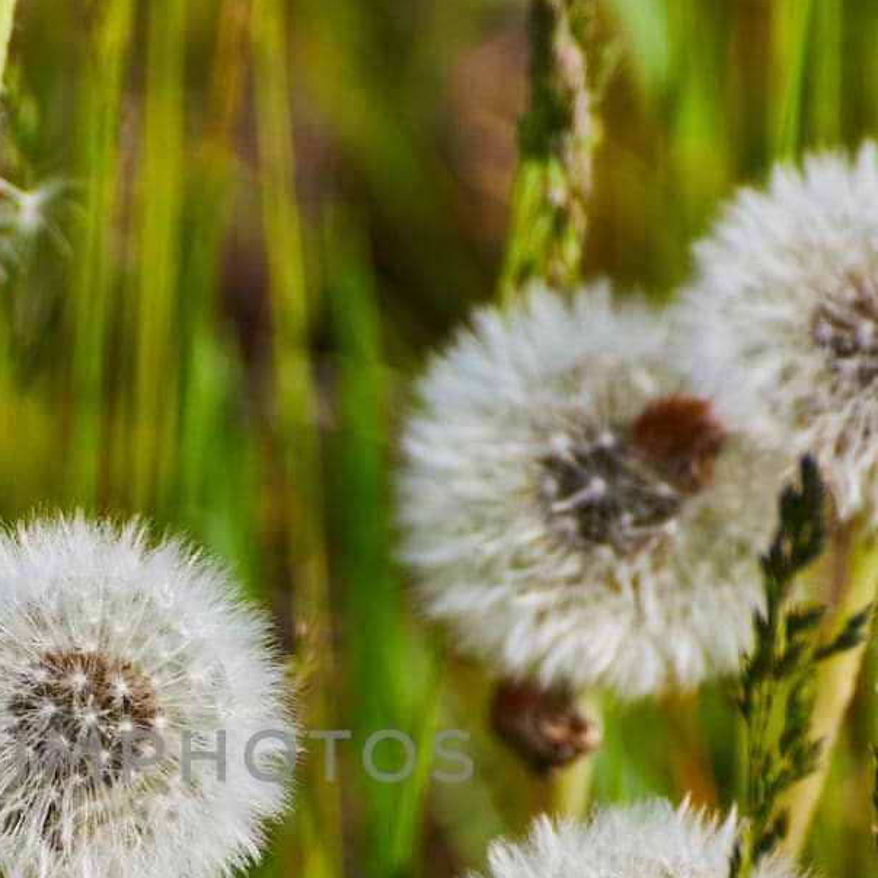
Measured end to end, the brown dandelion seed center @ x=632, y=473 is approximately 21 mm.
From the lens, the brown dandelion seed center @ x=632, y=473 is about 308 mm away.
